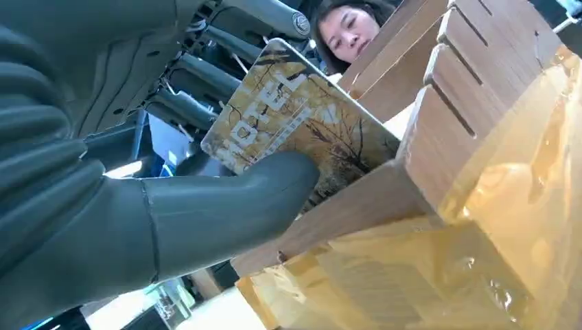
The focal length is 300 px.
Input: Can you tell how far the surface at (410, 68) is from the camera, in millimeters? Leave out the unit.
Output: 144
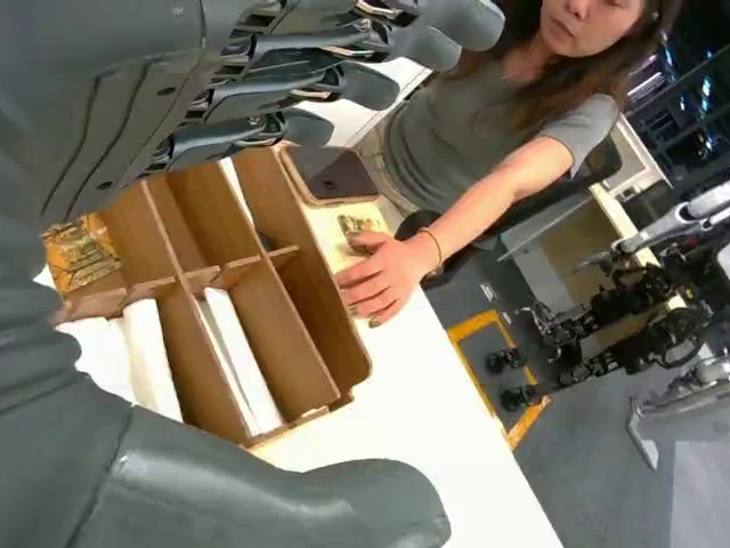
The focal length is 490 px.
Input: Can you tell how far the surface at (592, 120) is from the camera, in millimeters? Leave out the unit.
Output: 658
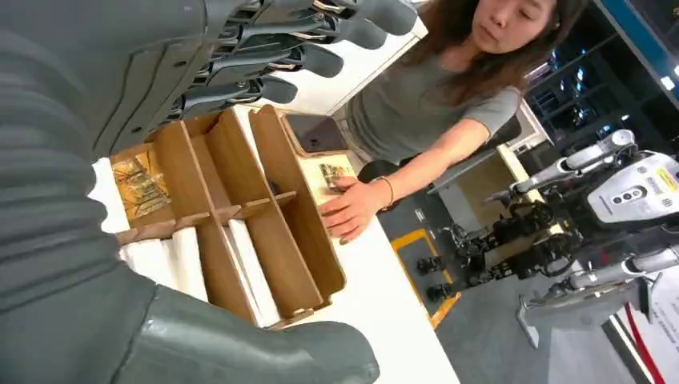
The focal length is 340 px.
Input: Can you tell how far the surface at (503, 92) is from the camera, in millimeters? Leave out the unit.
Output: 657
